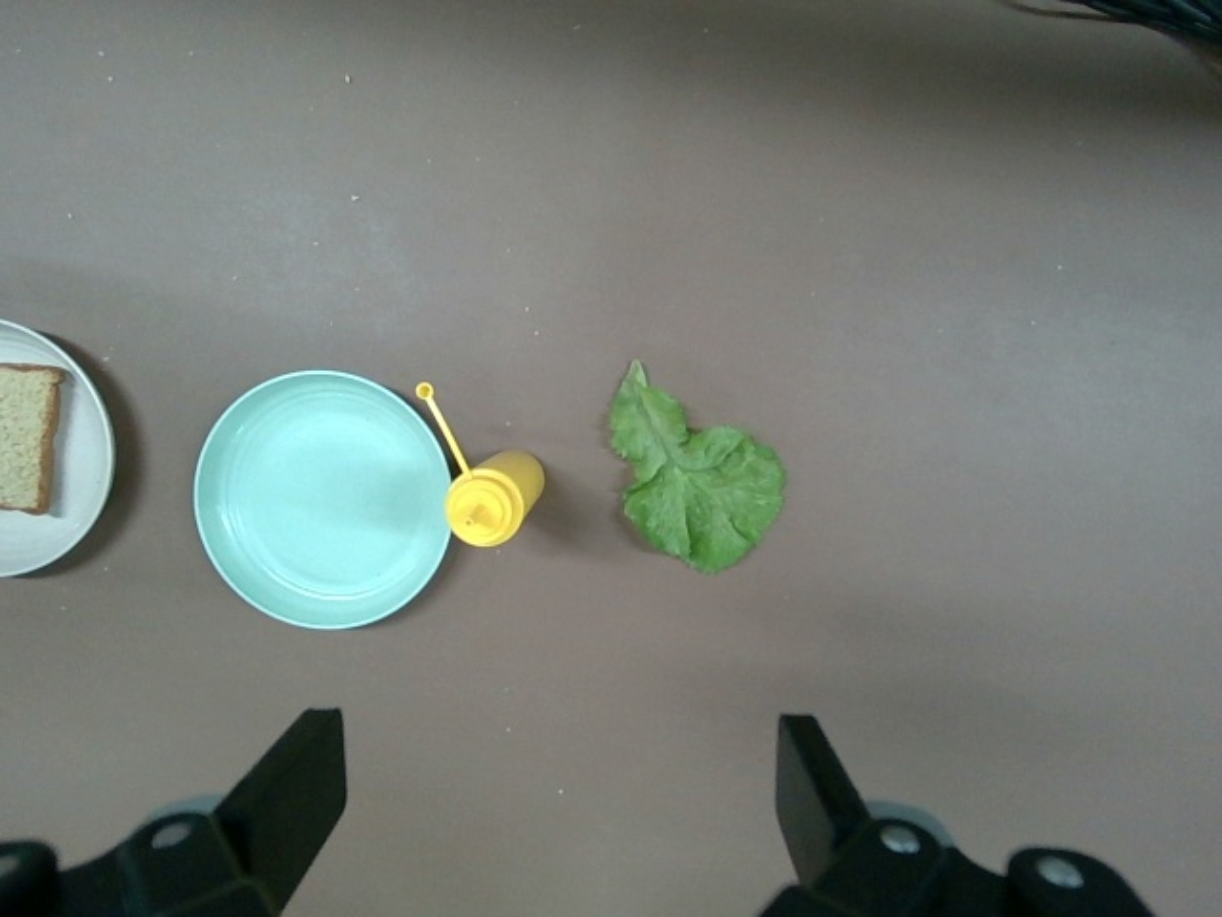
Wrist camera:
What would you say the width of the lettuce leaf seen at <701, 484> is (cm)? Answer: roughly 9.9 cm
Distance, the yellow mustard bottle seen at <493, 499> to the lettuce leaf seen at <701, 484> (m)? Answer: roughly 0.195 m
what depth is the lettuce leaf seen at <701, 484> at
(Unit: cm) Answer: roughly 56.9 cm
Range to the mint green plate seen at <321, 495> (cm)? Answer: roughly 57.5 cm
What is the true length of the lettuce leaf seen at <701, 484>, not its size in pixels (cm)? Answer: roughly 14.2 cm
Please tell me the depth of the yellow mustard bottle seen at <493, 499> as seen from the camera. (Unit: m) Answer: roughly 0.429 m
